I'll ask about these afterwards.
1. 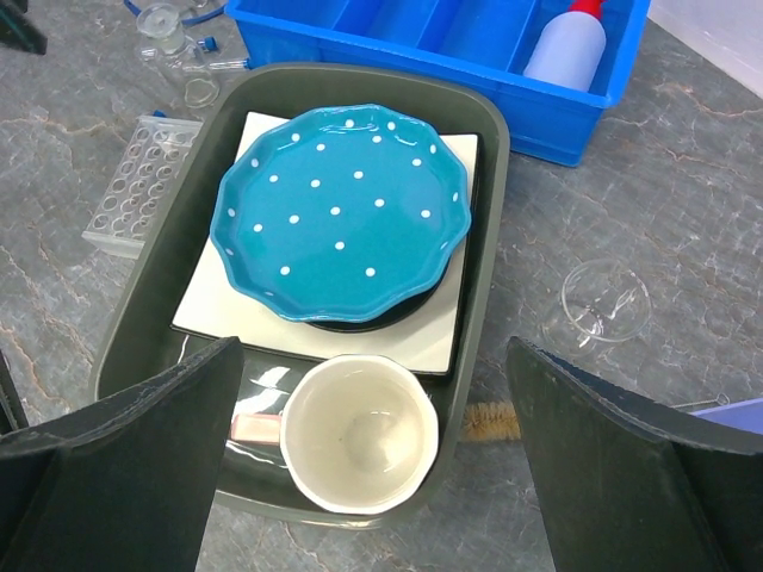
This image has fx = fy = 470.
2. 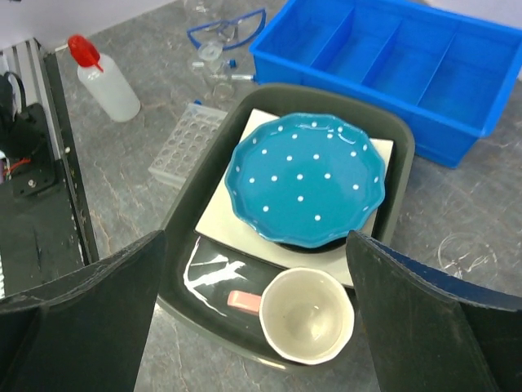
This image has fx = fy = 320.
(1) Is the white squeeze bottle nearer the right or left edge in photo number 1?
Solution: right
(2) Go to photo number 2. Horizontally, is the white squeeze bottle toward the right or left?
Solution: left
